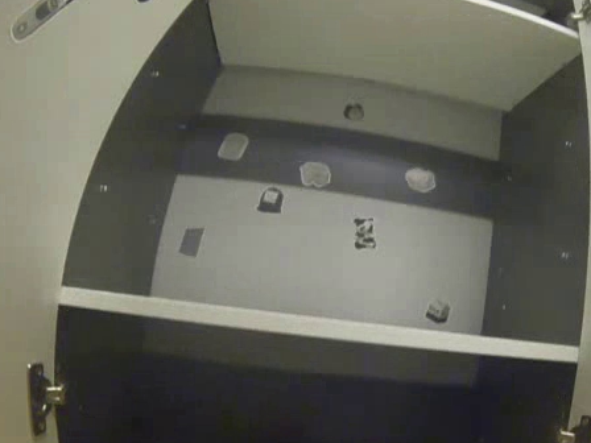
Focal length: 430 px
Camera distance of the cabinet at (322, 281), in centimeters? 59.2
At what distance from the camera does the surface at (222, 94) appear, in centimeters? 67.4
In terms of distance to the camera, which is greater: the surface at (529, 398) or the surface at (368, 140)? surface at (368, 140)
